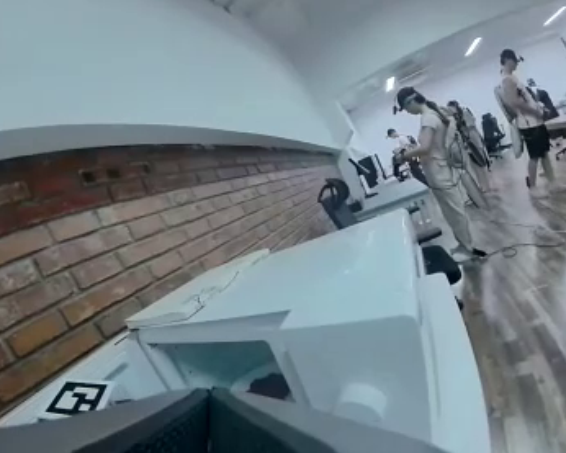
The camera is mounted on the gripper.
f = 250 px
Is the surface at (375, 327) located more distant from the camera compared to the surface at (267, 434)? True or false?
True.

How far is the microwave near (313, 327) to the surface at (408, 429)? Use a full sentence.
In the real scene, the microwave near (313, 327) and the surface at (408, 429) are separated by 4.4 in, point to point.

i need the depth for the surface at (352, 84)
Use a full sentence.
The surface at (352, 84) lies at roughly 120.5 in from the camera.

